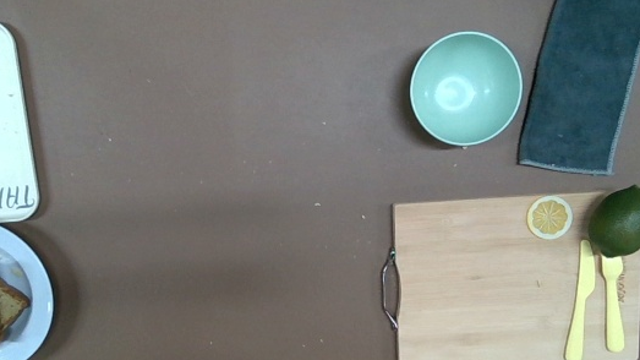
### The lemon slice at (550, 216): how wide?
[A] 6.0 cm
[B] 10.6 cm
[A] 6.0 cm

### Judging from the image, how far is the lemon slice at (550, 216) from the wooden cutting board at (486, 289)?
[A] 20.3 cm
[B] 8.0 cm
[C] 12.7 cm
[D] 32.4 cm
[C] 12.7 cm

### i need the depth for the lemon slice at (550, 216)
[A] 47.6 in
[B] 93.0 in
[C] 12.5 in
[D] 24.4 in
[D] 24.4 in

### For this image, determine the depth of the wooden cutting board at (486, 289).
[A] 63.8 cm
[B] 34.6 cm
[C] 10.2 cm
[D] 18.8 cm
[A] 63.8 cm

